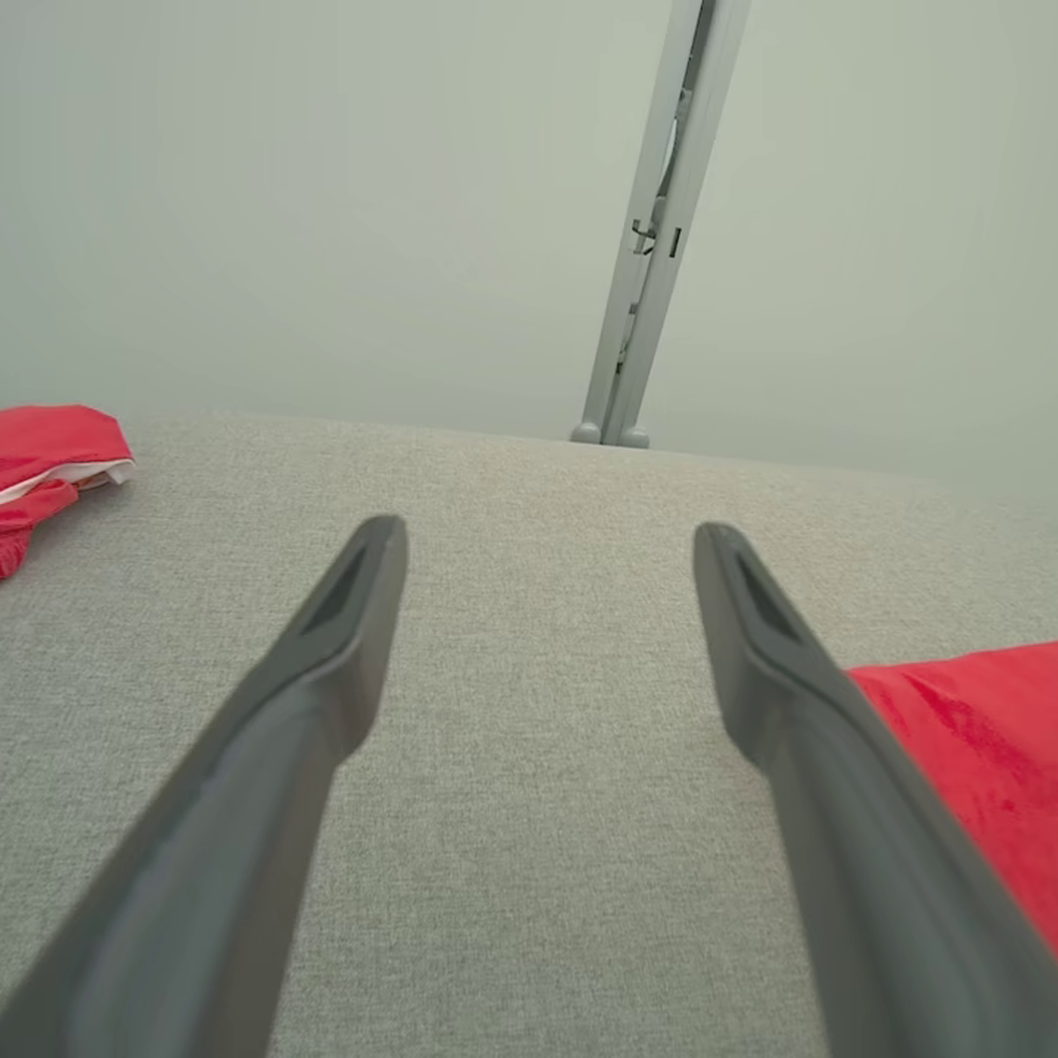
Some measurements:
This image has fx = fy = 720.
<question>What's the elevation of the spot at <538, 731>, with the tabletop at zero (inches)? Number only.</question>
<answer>0</answer>
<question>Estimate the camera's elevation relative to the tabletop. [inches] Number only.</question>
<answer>9</answer>
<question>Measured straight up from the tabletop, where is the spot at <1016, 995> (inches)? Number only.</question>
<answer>7</answer>
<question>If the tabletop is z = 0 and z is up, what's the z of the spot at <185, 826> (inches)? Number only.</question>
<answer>7</answer>
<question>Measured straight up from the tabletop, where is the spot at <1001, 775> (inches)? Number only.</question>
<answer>1</answer>
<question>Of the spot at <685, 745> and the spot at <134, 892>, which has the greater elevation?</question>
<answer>spot at <134, 892></answer>
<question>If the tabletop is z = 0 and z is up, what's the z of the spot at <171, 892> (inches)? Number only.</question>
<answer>7</answer>
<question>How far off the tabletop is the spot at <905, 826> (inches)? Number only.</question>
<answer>7</answer>
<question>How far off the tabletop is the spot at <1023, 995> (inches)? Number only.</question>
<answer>7</answer>
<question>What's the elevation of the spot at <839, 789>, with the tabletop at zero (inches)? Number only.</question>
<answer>7</answer>
